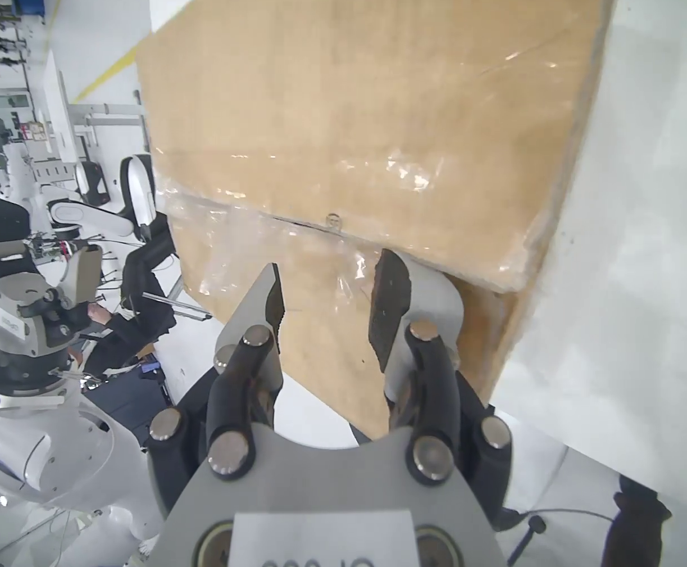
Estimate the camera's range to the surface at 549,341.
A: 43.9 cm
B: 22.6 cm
B
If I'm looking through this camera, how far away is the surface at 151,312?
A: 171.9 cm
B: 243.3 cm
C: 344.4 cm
A
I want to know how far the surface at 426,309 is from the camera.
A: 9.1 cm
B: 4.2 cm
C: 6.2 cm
A
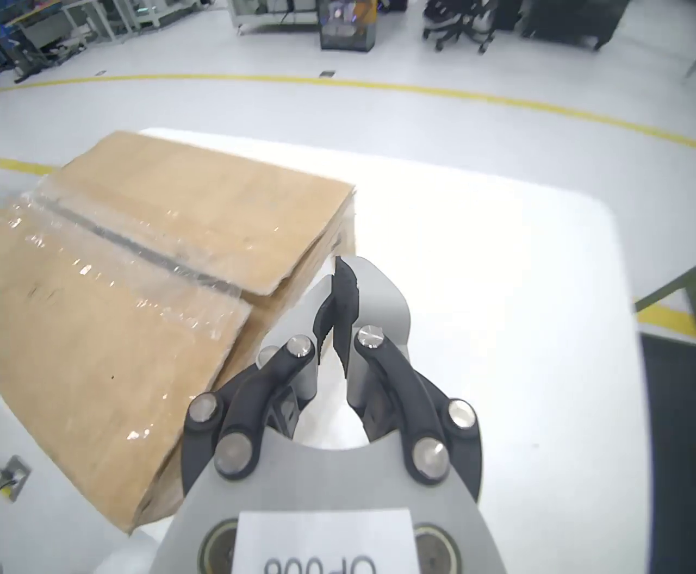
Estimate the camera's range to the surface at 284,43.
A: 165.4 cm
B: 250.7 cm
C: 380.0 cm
B
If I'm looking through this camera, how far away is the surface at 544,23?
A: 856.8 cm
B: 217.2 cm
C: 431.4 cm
B
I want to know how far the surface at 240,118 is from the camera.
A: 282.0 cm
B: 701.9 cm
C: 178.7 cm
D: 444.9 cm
C
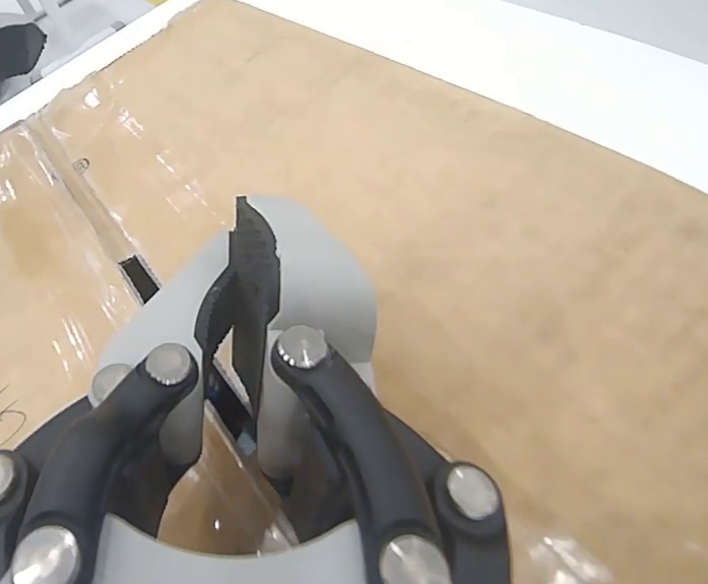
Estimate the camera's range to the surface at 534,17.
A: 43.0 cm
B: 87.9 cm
A
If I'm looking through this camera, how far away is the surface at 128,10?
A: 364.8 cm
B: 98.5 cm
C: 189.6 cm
C
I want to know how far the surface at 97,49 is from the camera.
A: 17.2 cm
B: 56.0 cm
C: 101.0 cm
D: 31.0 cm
B
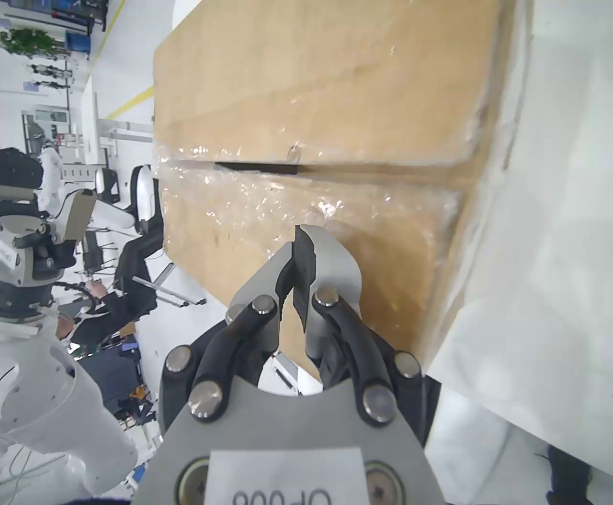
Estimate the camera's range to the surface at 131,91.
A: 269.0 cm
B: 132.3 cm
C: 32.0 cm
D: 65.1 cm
A
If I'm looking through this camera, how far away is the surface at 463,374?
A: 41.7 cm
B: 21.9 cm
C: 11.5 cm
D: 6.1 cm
B
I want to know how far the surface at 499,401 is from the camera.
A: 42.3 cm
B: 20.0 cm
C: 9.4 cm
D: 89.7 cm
B
